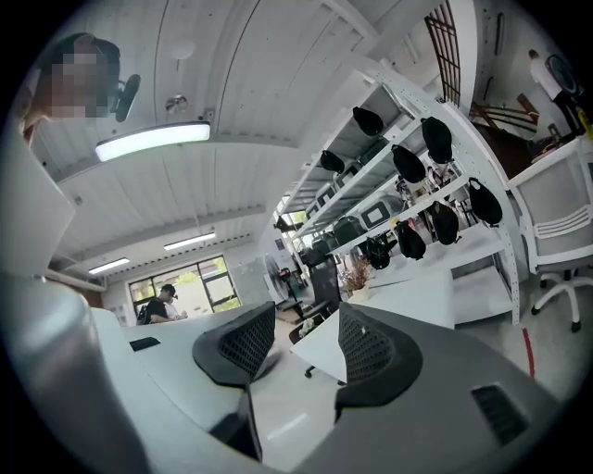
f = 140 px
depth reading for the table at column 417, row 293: 2 feet
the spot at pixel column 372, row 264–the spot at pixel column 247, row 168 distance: 8 feet
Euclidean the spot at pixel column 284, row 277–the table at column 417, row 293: 6 feet
